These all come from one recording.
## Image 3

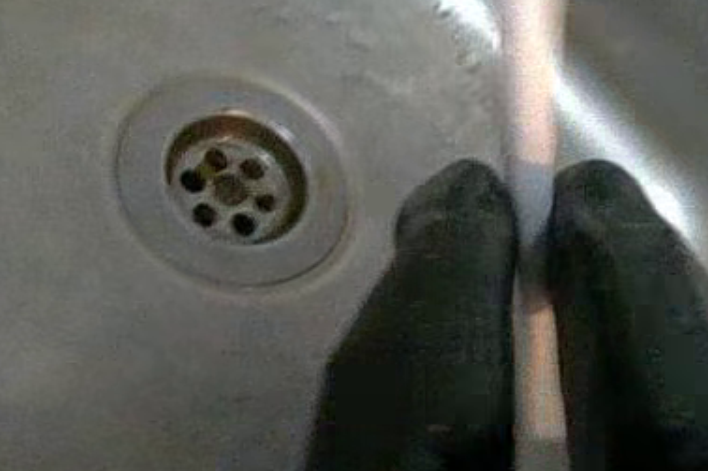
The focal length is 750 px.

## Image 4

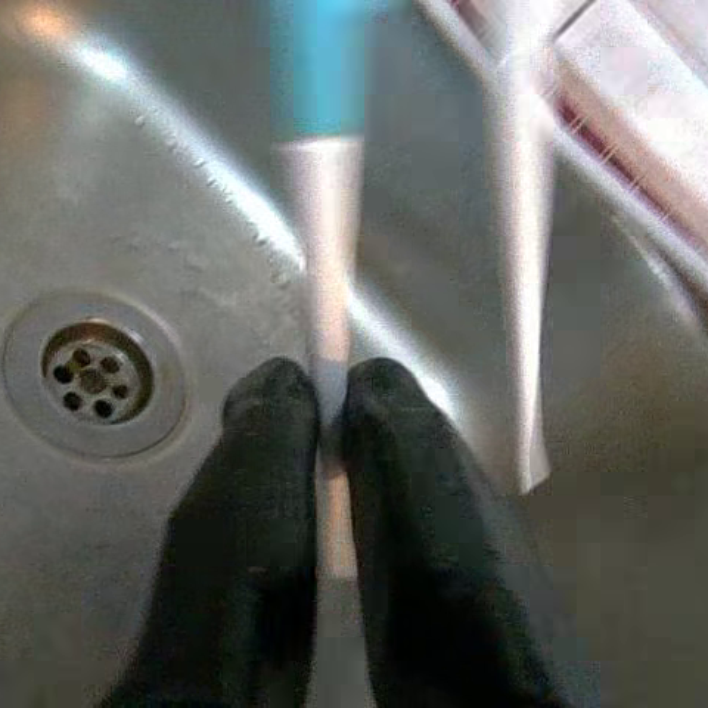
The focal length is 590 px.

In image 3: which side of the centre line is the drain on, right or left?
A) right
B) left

B) left

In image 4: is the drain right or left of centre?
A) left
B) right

A) left

